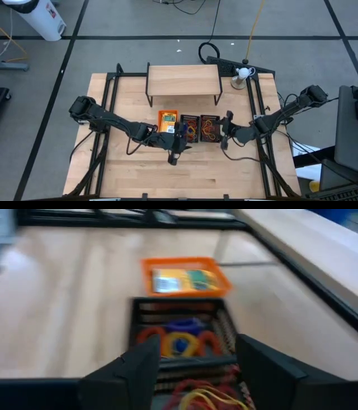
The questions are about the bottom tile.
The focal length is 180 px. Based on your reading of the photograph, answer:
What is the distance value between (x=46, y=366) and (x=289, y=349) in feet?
1.263

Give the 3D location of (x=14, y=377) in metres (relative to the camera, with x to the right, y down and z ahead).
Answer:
(-0.215, 0.086, 0.232)

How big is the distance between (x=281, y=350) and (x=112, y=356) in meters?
0.282

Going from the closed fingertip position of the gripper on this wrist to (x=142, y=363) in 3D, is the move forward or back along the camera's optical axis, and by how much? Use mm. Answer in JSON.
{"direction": "back", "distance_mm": 38}

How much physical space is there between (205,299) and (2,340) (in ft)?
1.027

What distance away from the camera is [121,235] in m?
0.549

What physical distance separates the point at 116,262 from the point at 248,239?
470mm

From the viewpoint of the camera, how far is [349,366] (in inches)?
12.05

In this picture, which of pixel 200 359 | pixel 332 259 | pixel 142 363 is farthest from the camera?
pixel 332 259

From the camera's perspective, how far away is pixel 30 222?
51.4 cm

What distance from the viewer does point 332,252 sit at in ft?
0.879

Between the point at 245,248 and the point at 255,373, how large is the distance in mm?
586

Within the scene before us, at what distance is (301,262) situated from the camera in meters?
0.248

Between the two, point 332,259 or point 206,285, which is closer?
point 332,259

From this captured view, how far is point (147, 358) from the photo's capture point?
79 millimetres

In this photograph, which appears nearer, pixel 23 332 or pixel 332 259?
pixel 332 259

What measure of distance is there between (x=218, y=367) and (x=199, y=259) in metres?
0.239

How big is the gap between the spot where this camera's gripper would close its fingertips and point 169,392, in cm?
15.8

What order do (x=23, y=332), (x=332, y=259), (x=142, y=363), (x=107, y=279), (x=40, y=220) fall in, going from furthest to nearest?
(x=40, y=220), (x=107, y=279), (x=23, y=332), (x=332, y=259), (x=142, y=363)

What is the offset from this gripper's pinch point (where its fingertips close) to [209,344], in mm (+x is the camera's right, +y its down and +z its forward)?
(36, 36, 185)

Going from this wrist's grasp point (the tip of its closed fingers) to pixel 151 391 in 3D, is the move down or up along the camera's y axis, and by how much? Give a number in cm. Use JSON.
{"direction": "down", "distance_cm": 2.0}

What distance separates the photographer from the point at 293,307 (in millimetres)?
400

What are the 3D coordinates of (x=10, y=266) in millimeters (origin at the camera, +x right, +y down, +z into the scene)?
(-366, -95, 385)

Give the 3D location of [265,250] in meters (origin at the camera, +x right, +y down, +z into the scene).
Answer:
(0.281, -0.200, 0.591)

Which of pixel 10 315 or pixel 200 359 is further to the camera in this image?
pixel 10 315

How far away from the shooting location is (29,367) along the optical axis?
0.243 meters

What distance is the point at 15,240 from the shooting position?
459 millimetres
